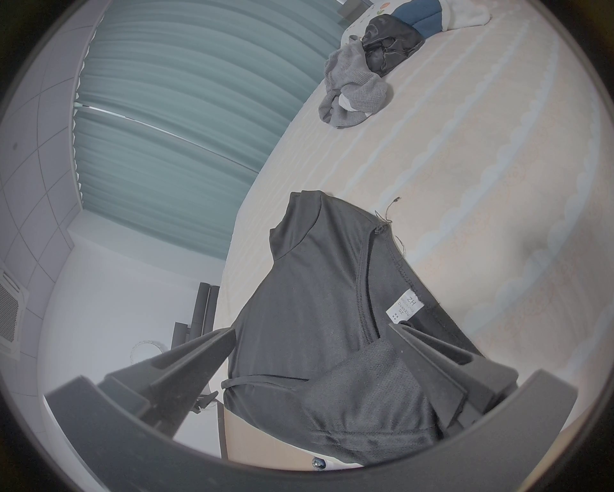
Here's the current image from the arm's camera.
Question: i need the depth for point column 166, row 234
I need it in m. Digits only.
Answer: 1.949

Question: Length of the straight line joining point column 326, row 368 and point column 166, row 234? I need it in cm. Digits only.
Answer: 273.3

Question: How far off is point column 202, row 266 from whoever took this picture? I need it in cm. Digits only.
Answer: 231.4

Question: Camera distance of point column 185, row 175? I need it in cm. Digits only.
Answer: 140.7

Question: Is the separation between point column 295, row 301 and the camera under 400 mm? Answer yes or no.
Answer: yes

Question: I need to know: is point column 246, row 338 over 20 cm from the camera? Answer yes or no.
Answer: yes

